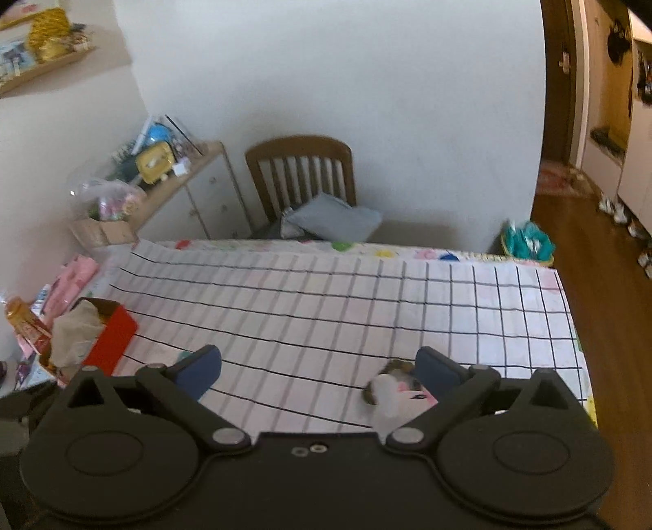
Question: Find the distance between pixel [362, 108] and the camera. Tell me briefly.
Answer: From the lens, pixel [362, 108] is about 95.5 cm away.

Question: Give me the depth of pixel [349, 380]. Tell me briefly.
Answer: The distance from the camera to pixel [349, 380] is 35.7 cm.

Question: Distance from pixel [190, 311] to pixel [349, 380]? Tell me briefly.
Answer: The direct distance between pixel [349, 380] and pixel [190, 311] works out to 30.8 cm.

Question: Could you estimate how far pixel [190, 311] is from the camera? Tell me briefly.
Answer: Pixel [190, 311] is at a depth of 50.1 cm.

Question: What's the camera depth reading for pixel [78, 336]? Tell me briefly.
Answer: Relative to the camera, pixel [78, 336] sits at a depth of 39.4 cm.

